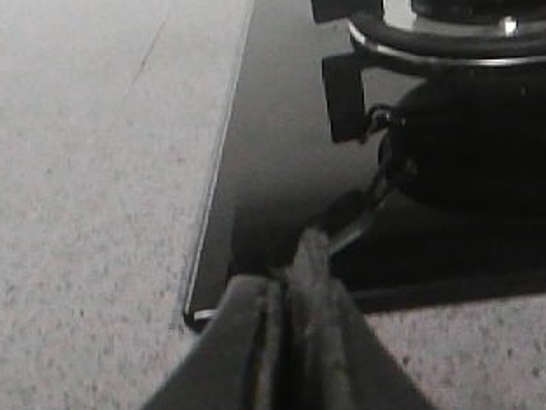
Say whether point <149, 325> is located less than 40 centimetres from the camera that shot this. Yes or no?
yes

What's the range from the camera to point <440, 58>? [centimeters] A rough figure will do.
Point <440, 58> appears at a camera distance of 39 centimetres.

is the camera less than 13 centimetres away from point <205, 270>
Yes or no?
no

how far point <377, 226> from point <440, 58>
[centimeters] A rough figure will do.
The distance separating point <377, 226> and point <440, 58> is roughly 14 centimetres.

